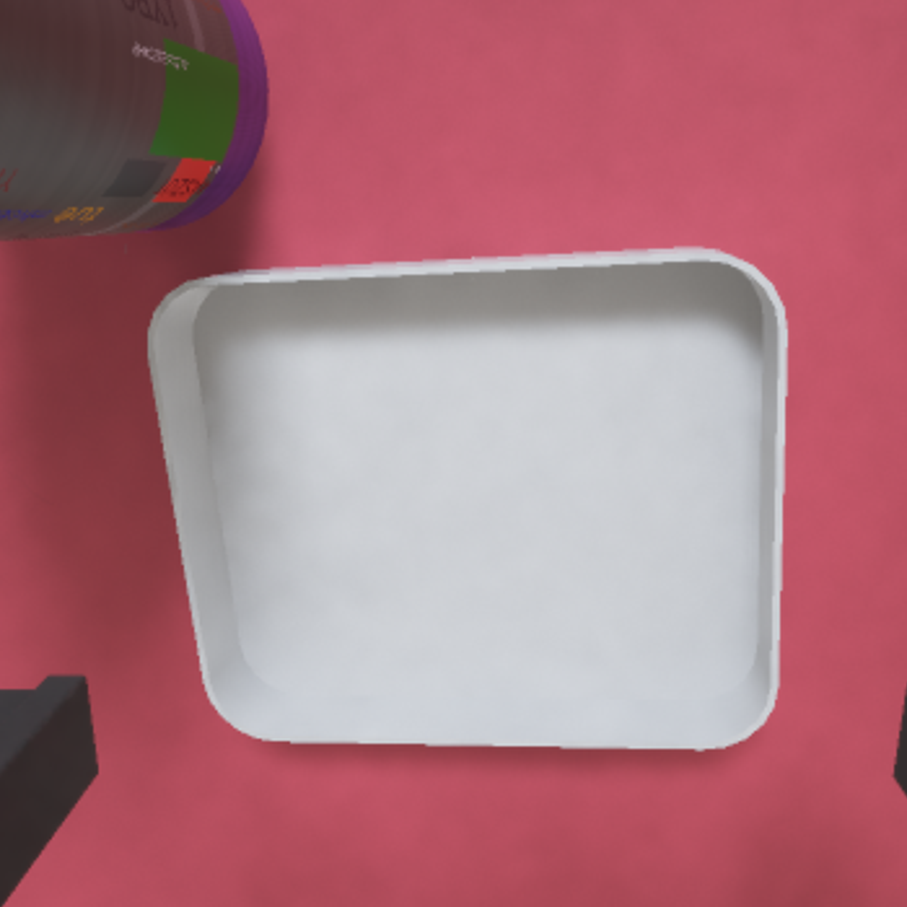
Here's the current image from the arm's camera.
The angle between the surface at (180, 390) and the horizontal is 90 degrees.
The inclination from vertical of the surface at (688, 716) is 0 degrees.
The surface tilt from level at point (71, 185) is 90 degrees.
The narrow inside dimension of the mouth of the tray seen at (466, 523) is 4.3 inches.
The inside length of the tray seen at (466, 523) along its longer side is 5.2 inches.
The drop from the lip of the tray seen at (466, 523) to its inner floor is 0.7 inches.
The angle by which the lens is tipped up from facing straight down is 20 degrees.
